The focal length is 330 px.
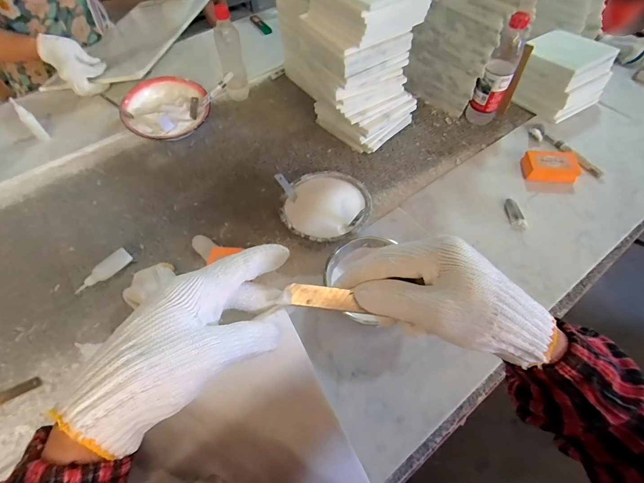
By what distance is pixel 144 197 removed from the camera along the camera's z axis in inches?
27.26

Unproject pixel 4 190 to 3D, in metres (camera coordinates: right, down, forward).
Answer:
(-0.666, -0.108, 0.701)

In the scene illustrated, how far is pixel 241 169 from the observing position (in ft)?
2.410

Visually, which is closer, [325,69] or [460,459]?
[325,69]

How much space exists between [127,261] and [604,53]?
1.054 meters

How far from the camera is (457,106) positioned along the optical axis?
0.798 meters

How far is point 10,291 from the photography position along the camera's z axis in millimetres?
578

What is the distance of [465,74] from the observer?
0.733 metres

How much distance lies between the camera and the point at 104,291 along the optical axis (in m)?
0.586

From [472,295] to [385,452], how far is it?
13.02 inches

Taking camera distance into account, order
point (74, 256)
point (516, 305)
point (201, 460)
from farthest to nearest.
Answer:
point (74, 256)
point (201, 460)
point (516, 305)

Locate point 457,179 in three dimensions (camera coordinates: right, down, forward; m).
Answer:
(0.281, -0.128, 0.693)

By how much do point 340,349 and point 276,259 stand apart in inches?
11.32

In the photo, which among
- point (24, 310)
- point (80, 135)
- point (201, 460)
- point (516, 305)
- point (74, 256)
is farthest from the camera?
point (80, 135)

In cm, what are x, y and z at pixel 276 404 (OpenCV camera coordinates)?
(-3.9, 14.0, 28.8)

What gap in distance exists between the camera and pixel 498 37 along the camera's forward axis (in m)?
0.634

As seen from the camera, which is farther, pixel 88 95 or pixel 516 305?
pixel 88 95

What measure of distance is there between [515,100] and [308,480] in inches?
35.90

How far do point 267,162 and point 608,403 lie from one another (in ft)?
2.201

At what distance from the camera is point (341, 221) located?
1.935 ft

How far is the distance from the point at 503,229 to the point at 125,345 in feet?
2.027

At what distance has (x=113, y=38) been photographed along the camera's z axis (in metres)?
1.033

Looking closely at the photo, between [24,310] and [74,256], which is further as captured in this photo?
[74,256]
